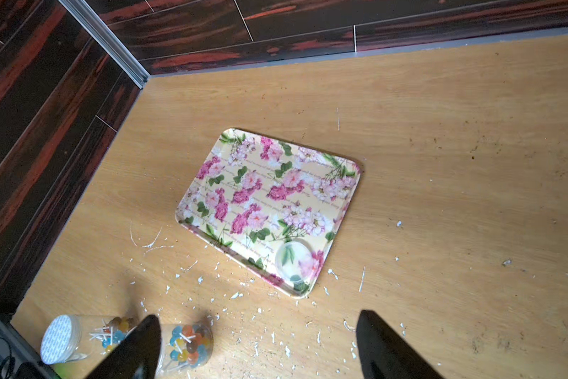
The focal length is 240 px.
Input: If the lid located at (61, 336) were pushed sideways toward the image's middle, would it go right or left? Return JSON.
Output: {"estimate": "right"}
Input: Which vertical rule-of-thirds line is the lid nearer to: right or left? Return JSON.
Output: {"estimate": "left"}
